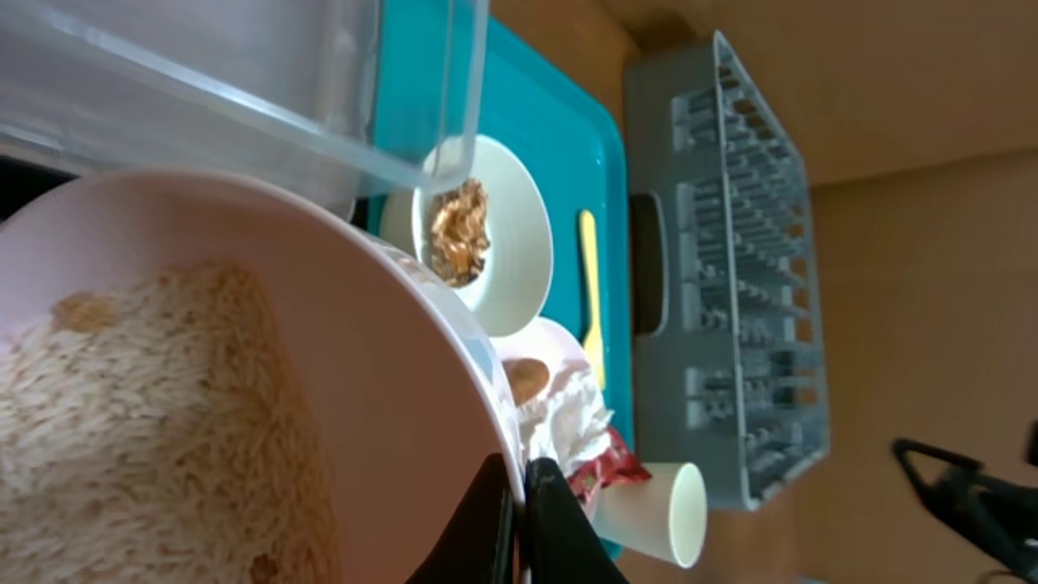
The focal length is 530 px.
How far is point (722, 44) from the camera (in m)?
0.566
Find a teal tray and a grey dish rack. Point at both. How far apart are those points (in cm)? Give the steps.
Teal tray: at (542, 115), depth ≈ 44.0 cm
Grey dish rack: at (730, 357), depth ≈ 49.7 cm
Gap in the image plane ≈ 27.6 cm
Depth gap = 49.7 − 44.0 = 5.7 cm
Distance = √(gap in the image plane² + depth gap²) = √(27.6² + 5.7²) = 28.2 cm
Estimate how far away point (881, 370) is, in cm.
98.9
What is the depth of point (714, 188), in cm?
52.7
